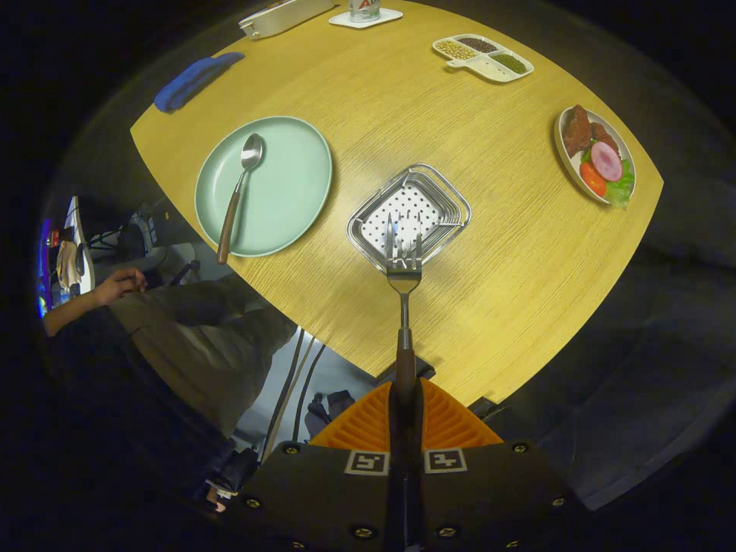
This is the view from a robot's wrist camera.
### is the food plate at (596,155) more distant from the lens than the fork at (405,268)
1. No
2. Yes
2

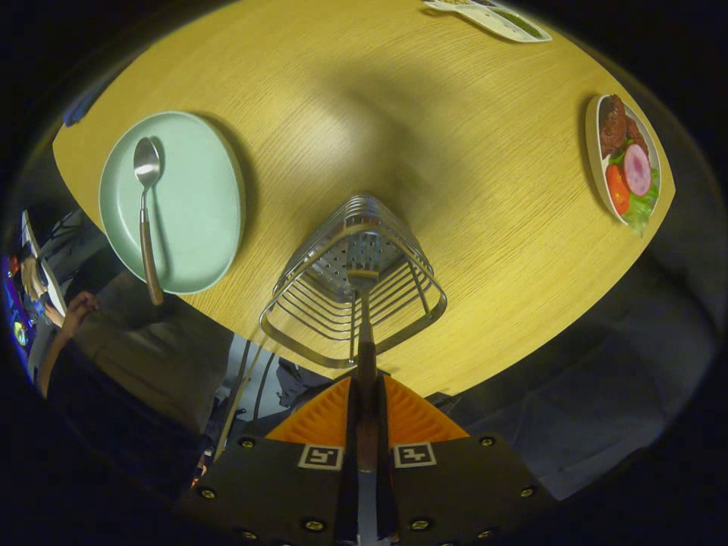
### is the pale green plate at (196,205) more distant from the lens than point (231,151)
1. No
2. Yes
2

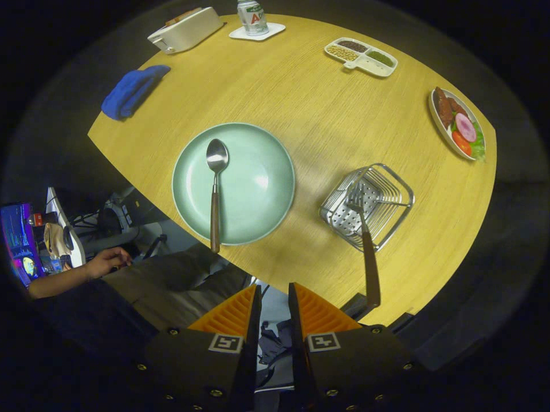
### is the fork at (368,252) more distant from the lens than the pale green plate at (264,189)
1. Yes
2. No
2

